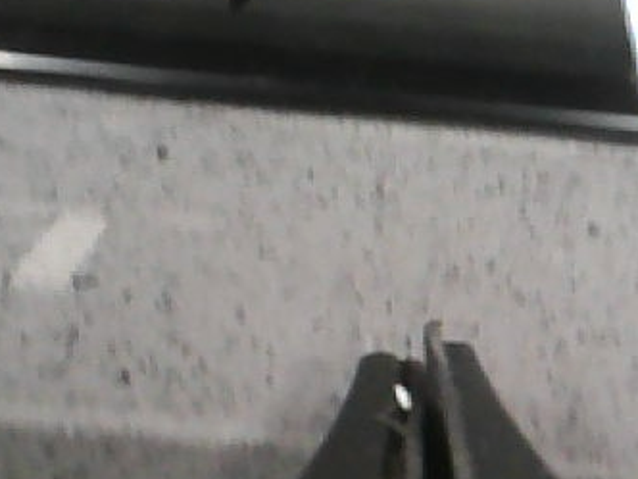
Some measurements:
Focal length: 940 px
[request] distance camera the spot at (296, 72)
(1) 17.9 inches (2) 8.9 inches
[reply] 2
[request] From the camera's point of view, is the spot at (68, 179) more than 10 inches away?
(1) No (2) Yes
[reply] 1
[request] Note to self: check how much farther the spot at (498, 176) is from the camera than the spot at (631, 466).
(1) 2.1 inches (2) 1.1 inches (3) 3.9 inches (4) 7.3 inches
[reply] 1
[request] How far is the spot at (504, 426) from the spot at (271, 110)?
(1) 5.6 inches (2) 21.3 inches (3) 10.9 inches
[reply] 1
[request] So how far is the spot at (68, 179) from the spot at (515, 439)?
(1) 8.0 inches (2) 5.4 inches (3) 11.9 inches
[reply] 2
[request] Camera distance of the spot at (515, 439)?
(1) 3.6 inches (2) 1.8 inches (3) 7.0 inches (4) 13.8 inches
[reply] 1
